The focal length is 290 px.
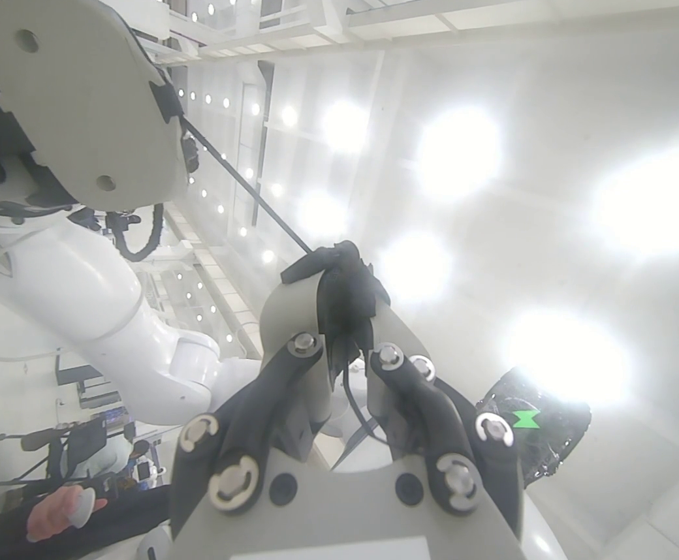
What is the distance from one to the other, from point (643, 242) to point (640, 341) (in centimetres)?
126.2

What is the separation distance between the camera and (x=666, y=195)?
3127 millimetres

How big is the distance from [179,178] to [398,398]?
108mm

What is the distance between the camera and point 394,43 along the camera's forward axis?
450.1 centimetres

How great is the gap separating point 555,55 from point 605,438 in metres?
5.114

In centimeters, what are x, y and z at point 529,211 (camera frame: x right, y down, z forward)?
(258.2, -91.8, 381.1)

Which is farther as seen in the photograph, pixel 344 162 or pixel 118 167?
pixel 344 162

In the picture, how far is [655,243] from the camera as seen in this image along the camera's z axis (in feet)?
10.695

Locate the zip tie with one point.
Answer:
(246, 186)

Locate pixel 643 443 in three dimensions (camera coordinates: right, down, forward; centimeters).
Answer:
(407.0, 218.8, 367.2)

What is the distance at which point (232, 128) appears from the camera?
6353mm

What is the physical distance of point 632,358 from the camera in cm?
358.2

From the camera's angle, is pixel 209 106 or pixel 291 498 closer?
pixel 291 498

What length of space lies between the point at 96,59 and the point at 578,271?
482.1 cm

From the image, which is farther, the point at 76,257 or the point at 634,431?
the point at 634,431

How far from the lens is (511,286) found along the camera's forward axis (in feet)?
13.328

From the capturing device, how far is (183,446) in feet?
0.232

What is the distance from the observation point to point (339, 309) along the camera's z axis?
11.7cm
